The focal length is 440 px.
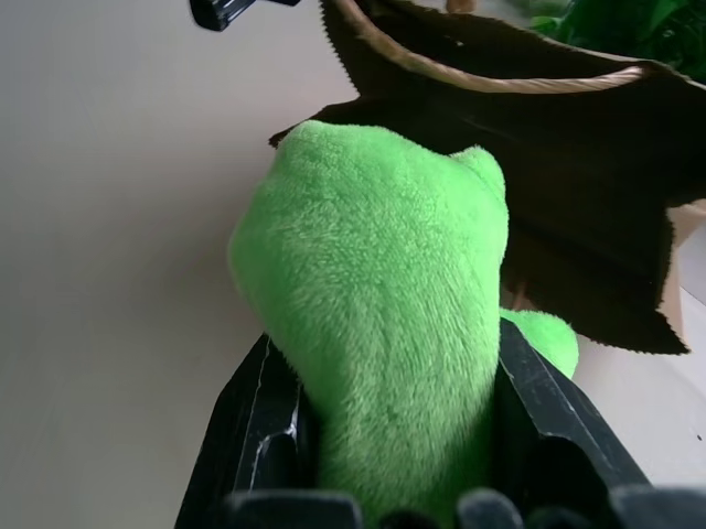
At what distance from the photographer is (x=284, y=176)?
0.072 m

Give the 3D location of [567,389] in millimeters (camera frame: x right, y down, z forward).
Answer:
(32, 18, 63)

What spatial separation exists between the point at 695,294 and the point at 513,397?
240mm

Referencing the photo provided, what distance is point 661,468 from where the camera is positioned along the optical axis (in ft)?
0.617

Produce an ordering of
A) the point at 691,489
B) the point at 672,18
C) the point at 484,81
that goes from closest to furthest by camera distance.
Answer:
1. the point at 691,489
2. the point at 484,81
3. the point at 672,18

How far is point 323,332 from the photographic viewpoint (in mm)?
61

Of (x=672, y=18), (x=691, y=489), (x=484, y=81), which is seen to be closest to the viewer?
(x=691, y=489)

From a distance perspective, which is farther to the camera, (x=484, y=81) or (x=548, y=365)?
(x=484, y=81)

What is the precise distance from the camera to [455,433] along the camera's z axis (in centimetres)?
6.0

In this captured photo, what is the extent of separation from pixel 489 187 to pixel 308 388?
4.8cm

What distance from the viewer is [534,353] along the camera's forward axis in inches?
2.70

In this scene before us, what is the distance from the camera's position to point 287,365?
66 millimetres

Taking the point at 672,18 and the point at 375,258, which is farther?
the point at 672,18

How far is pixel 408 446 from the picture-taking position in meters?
0.059

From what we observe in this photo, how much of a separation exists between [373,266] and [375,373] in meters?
0.015

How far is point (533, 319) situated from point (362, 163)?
59 millimetres

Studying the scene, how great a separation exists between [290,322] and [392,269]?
0.65 inches

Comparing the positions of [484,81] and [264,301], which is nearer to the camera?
[264,301]

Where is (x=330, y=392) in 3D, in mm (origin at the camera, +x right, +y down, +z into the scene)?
(-2, 18, 60)

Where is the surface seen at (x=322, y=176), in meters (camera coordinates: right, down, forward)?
(-0.004, -0.014, 0.070)

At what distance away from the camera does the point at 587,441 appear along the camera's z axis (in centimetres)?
5.7

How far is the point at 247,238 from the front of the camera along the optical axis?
0.069 meters
